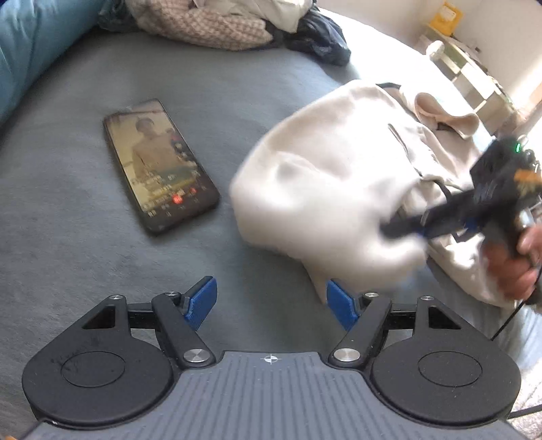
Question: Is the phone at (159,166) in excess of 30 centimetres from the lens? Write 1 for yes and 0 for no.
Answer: 0

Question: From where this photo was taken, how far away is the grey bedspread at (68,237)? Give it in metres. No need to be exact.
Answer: Roughly 0.16 metres.

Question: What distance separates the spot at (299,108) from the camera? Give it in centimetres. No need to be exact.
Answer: Roughly 31 centimetres.

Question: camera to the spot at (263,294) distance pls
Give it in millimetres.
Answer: 197 millimetres or so.

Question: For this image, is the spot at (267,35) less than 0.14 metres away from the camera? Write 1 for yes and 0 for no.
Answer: 0

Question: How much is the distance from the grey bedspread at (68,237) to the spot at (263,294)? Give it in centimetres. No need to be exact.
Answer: Straight line: 17 centimetres.

